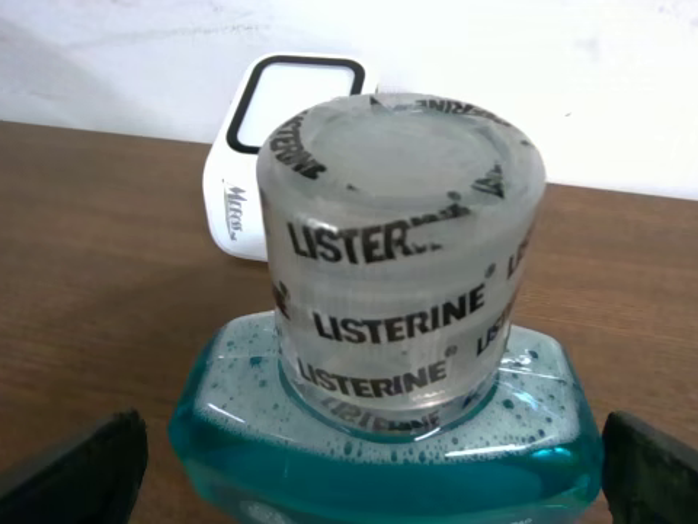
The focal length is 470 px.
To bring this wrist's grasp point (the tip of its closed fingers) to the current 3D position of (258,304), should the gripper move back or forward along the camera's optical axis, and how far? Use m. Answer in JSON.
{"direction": "forward", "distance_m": 0.179}

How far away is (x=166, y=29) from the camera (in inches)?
14.47

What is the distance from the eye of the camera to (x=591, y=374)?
23.0cm

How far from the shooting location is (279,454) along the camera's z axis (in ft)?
0.24

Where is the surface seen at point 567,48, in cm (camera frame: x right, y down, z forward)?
(14.4, -14.0, 30.1)

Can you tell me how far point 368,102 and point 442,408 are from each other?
0.04m

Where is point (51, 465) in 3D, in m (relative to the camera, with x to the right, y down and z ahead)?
(-0.043, 0.030, 0.070)

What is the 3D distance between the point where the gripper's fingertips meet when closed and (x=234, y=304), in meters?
0.19

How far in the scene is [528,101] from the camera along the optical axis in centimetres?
32.9

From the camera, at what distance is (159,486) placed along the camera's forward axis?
0.20 m

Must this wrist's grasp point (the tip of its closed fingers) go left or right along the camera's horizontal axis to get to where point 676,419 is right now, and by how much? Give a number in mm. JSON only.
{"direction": "right", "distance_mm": 148}

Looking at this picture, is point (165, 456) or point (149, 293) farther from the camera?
point (149, 293)

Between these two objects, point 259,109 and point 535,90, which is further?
point 535,90

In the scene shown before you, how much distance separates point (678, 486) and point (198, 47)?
0.40m

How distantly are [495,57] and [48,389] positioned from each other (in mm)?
329

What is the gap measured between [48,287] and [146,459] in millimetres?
238

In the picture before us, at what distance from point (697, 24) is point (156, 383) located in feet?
1.21

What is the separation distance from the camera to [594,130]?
1.081ft

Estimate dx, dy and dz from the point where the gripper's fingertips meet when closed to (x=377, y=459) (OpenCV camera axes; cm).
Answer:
(0.0, -0.6, -2.5)

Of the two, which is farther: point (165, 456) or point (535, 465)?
point (165, 456)

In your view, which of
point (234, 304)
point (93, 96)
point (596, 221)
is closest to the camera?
point (234, 304)

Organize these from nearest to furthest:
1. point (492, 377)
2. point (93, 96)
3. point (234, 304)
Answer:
point (492, 377)
point (234, 304)
point (93, 96)

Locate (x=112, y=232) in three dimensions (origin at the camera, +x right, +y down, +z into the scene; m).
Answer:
(-0.161, -0.020, 0.330)

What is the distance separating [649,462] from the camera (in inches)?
2.98

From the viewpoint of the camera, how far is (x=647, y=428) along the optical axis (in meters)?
0.08

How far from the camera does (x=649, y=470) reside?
0.249 ft
